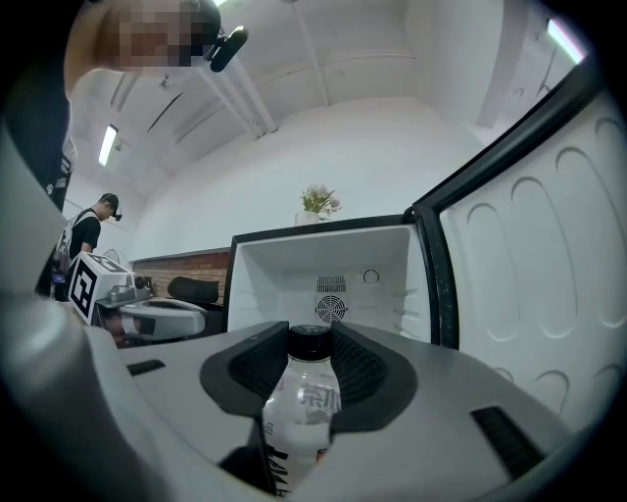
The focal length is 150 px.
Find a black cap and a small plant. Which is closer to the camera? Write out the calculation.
Black cap: at (310, 342), depth ≈ 9.4 cm
Small plant: at (318, 201), depth ≈ 54.7 cm
Comparison: 9.4 < 54.7
Closer to the camera: black cap
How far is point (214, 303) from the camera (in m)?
0.79
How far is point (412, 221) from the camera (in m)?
0.23
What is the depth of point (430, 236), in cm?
17.5
